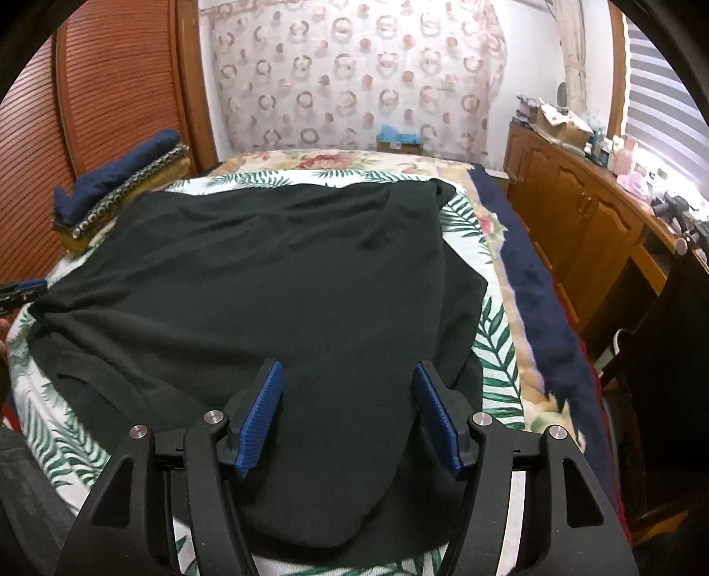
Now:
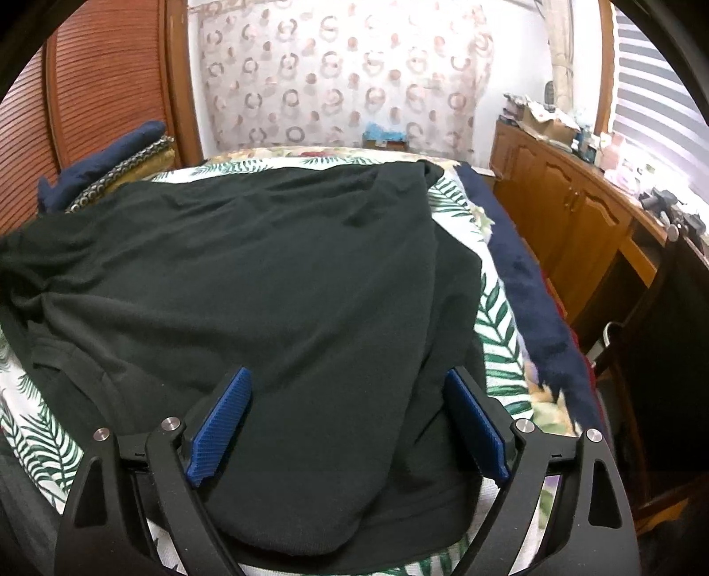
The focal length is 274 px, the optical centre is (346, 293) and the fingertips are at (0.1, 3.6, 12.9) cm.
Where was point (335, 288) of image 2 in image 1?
[349, 315]
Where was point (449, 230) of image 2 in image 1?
[458, 251]
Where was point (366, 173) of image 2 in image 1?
[379, 193]
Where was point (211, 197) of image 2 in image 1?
[229, 212]
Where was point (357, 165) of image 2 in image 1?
[371, 183]
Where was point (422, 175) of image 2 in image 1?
[433, 197]
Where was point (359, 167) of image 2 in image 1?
[373, 185]
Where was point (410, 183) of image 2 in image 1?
[422, 207]
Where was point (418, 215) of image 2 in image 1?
[428, 240]
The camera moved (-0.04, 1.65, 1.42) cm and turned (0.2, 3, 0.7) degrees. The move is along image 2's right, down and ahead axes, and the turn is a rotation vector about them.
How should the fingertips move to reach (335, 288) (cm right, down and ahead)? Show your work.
In image 1: (349, 315)
Lens distortion: small
Corrected for the turn = (349, 315) rotated by (-0.2, -3, -0.7) degrees = (335, 316)
Shift in y = 316 − 288 = 28 px
Pixels from centre = 316 − 293 = 23 px
Depth = (focal length × move down − pixels from centre × move ahead) / shift = (274 × 1.65 − 23 × 1.42) / 28 = (452.1 − 32.66) / 28 = 419.44 / 28 = 15.0 cm
Right of the camera = (x − centre x) × depth / focal length = (335 − 346) × 15.0 / 274 = -0.6 cm
Down from the camera = (y − centre y) × depth / focal length = (288 − 293) × 15.0 / 274 = -0.3 cm
From the fingertips = (right, down, depth) − fingertips = (-0.6, -0.3, 15.0) − (0.1, 3.6, 12.9) = (-0.7, -3.9, 2.1) cm
Between the fingers? no
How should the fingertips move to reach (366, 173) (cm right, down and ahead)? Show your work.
In image 1: (379, 193)
Lens distortion: too large to triangulate
Depth ≈ 25.3 cm
Right of the camera ≈ 2.0 cm
Down from the camera ≈ -11.9 cm
From the fingertips = (right, down, depth) − fingertips = (2.0, -11.9, 25.3) − (0.1, 3.6, 12.9) = (1.9, -15.5, 12.4) cm
Between the fingers? no
